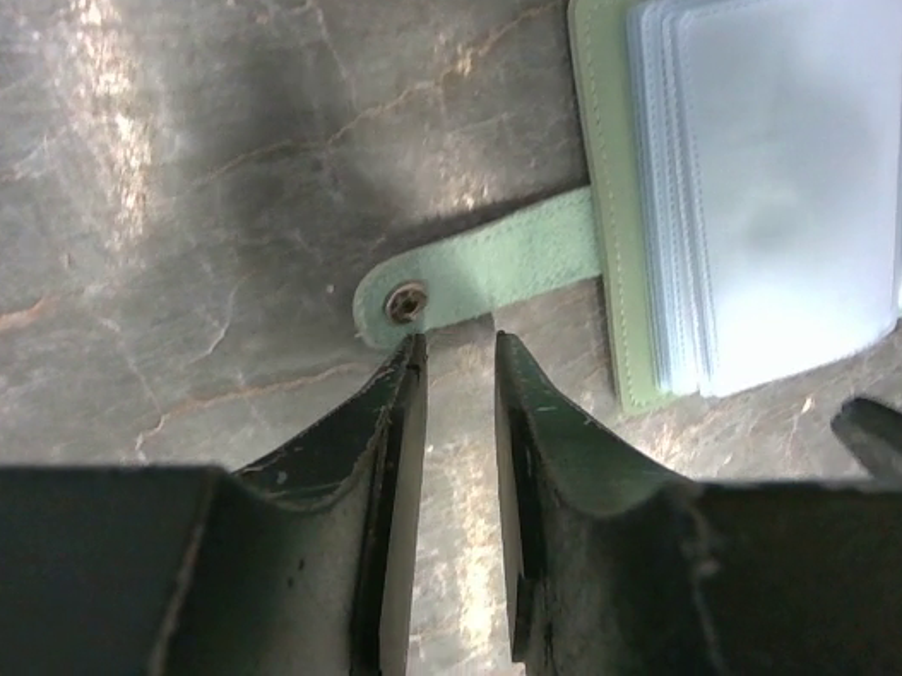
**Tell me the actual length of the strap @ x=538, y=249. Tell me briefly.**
Maybe 0.057 m.

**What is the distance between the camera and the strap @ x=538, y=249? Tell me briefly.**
Somewhere near 0.150 m.

